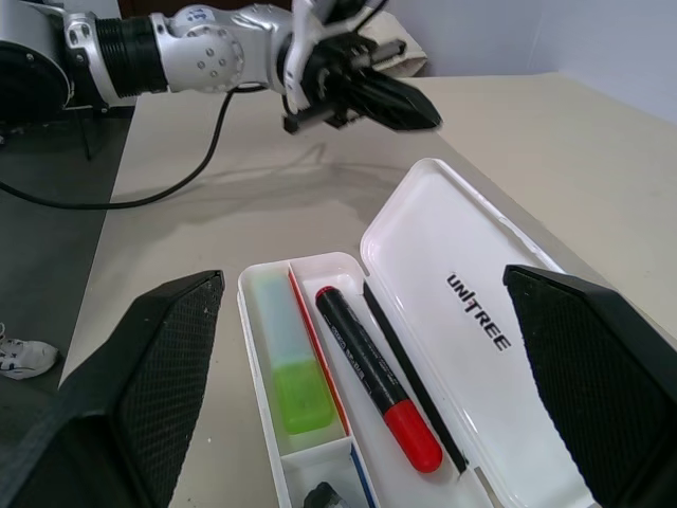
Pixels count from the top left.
<question>Is it the spot at [526, 207] or the spot at [388, 339] that's closer to the camera?
A) the spot at [526, 207] B) the spot at [388, 339]</question>
<answer>B</answer>
<question>Camera-wise, the light-green marker @ [299, 392] or the spot at [60, 106], which is closer?
A) the light-green marker @ [299, 392] B) the spot at [60, 106]</question>
<answer>A</answer>
<question>How far off is the spot at [185, 34] from whoever took this picture?
A) 11.8 inches B) 2.5 inches C) 5.4 inches D) 1.1 inches</question>
<answer>A</answer>
<question>How far into the scene is the spot at [273, 391], counting from the camera?
A) 23.3 inches B) 9.3 inches C) 5.9 inches D) 14.8 inches</question>
<answer>B</answer>
